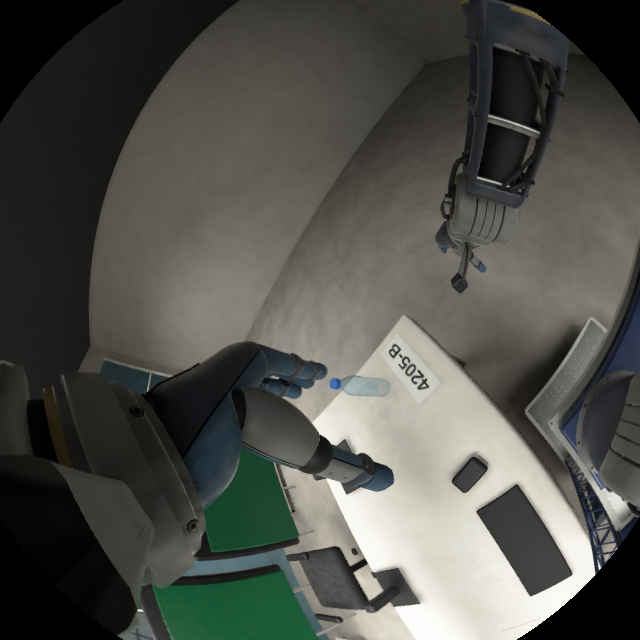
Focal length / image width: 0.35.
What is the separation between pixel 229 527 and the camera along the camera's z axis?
1.262ft

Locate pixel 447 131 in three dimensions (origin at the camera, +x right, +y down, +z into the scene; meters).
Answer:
(1.395, -2.062, 1.579)

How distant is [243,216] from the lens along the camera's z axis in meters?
3.05

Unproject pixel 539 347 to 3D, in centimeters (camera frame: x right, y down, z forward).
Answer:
(121.8, 15.3, 82.8)

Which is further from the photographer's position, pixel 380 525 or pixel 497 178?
pixel 380 525

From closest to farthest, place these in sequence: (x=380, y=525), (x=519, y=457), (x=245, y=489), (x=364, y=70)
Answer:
1. (x=519, y=457)
2. (x=245, y=489)
3. (x=380, y=525)
4. (x=364, y=70)

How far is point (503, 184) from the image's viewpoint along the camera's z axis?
0.12 meters

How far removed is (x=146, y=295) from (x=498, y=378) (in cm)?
455.1

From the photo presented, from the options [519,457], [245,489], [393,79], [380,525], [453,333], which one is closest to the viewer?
[519,457]

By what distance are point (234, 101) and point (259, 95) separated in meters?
0.36

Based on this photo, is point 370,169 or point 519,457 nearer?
point 519,457

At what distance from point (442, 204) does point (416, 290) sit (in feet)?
5.08

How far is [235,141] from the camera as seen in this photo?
232.4 cm

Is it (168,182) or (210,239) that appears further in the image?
(210,239)

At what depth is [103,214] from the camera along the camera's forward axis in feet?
6.60

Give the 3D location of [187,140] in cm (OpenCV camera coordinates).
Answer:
(-182.5, -247.2, 203.5)

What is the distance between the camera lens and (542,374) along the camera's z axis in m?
0.78

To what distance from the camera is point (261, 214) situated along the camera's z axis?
3.14 m

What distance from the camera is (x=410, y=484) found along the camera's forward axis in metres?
0.59

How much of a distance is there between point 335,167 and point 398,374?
3505 mm

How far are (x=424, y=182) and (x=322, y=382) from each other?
7.395 ft

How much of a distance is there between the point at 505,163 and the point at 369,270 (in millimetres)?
2055

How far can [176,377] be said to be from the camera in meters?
0.07
